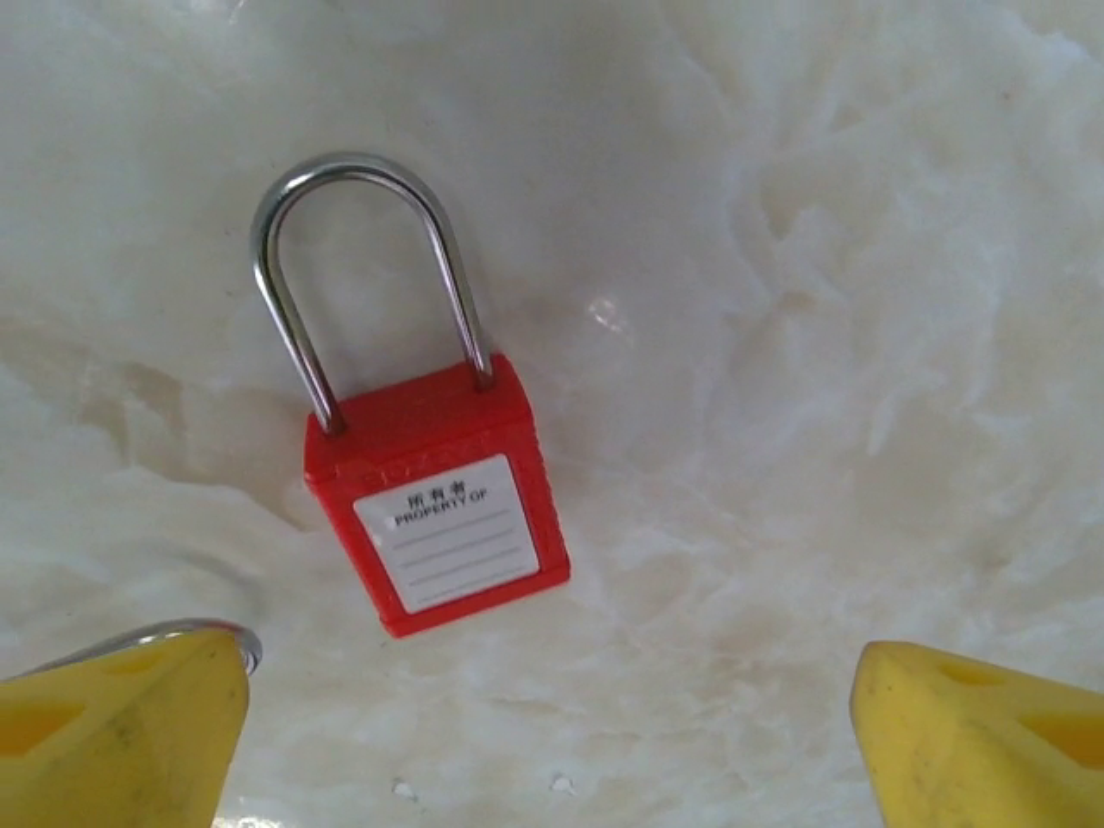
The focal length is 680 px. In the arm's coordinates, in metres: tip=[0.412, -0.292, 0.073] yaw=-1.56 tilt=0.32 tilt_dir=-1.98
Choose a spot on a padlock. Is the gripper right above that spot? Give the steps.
Padlock: at (423, 470)
Where the gripper would land: (489, 510)
Offset right in the picture ≈ -0.011 m
Offset up in the picture ≈ 0.011 m
Picture right, in the arm's axes = (cos(yaw), sin(yaw)) = (cos(-1.56), sin(-1.56)) = (0.011, -1.000)
Picture up, in the arm's axes = (-sin(yaw), cos(yaw)) = (1.000, 0.011)
Move = offset right * picture right + offset up * picture up = -0.011 * (0.011, -1.000) + 0.011 * (1.000, 0.011) = (0.011, 0.011) m
New position = tip + move = (0.412, -0.292) + (0.011, 0.011) = (0.423, -0.281) m
Length of the move = sqrt(0.011^2 + 0.011^2) = 0.016 m
Lined up (within 0.02 m)? 0.016 < 0.02, so yes
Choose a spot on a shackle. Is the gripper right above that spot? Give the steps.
Shackle: at (332, 168)
Where the gripper would land: (489, 510)
Offset right in the picture ≈ -0.017 m
Offset up in the picture ≈ 0.055 m
Picture right, in the arm's axes = (cos(yaw), sin(yaw)) = (cos(-1.56), sin(-1.56)) = (0.011, -1.000)
Picture up, in the arm's axes = (-sin(yaw), cos(yaw)) = (1.000, 0.011)
Move = offset right * picture right + offset up * picture up = -0.017 * (0.011, -1.000) + 0.055 * (1.000, 0.011) = (0.055, 0.018) m
New position = tip + move = (0.412, -0.292) + (0.055, 0.018) = (0.467, -0.274) m
Length of the move = sqrt(0.055^2 + 0.018^2) = 0.058 m
Lined up (within 0.02 m)? 0.058 >= 0.02, so no
